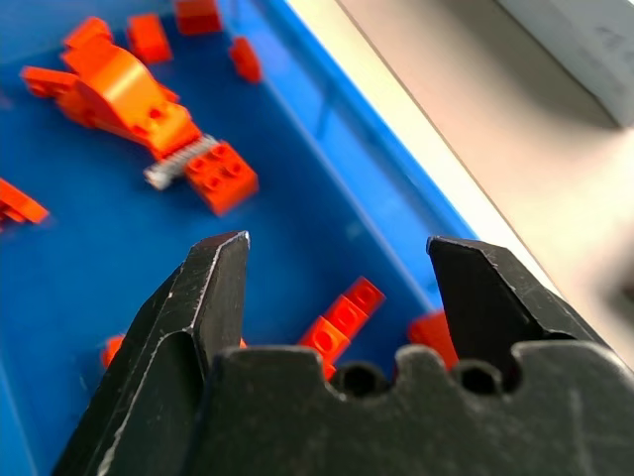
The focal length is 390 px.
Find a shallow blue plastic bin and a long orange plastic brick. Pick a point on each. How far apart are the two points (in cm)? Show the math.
Shallow blue plastic bin: at (347, 208), depth ≈ 22.9 cm
Long orange plastic brick: at (146, 34), depth ≈ 25.4 cm
Offset across the image ≈ 17.4 cm
Depth offset = 25.4 − 22.9 = 2.5 cm
Total distance = √(offset across the image² + depth offset²) = √(17.4² + 2.5²) = 17.6 cm
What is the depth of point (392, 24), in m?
0.286
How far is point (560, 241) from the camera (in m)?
0.226
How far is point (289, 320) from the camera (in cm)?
19.9
